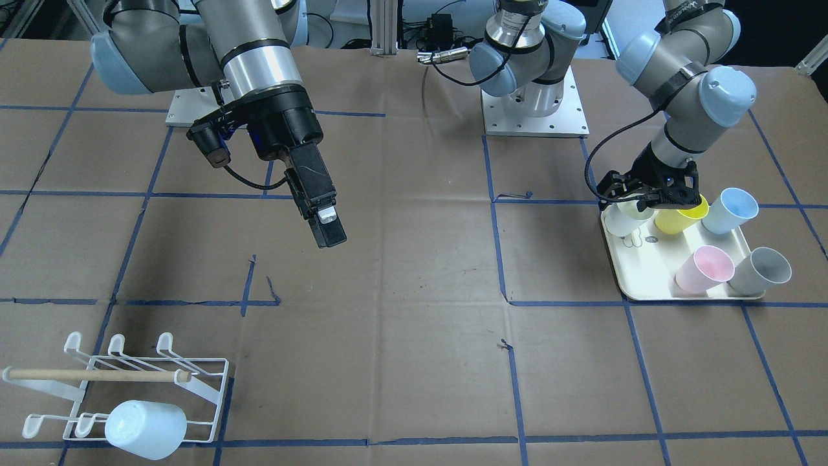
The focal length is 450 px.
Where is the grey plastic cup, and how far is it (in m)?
(763, 266), 0.881 m
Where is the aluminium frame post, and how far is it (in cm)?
(383, 13), 109.0 cm
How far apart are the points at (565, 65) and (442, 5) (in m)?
1.633
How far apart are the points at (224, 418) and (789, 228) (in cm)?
120.1
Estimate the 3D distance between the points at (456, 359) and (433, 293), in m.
0.132
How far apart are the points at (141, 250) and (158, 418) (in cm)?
40.5
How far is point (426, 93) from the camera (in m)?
1.125
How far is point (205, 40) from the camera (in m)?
0.542
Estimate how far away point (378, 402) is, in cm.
76.5
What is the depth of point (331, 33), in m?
2.281
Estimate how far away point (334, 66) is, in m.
1.168
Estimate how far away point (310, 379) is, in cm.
77.8
